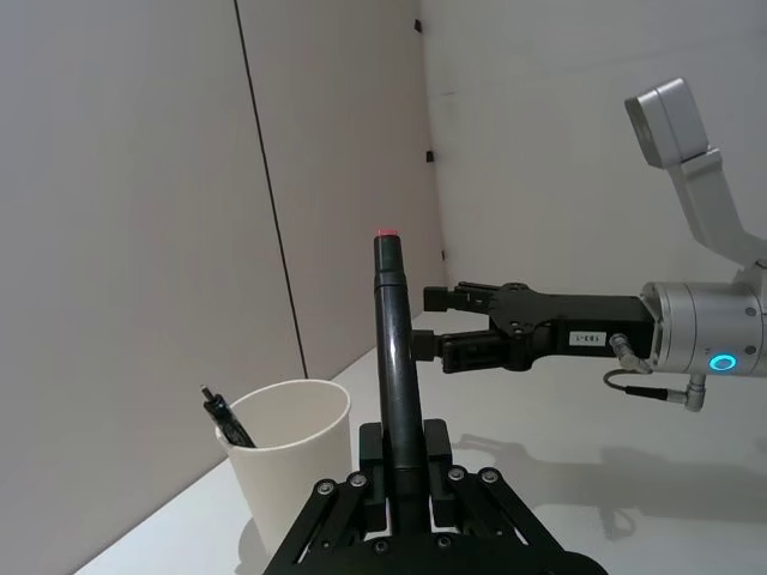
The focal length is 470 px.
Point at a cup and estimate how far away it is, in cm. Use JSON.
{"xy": [294, 419], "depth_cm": 35.5}
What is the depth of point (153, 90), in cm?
39.5
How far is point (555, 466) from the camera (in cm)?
40.4
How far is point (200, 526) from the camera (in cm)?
38.3
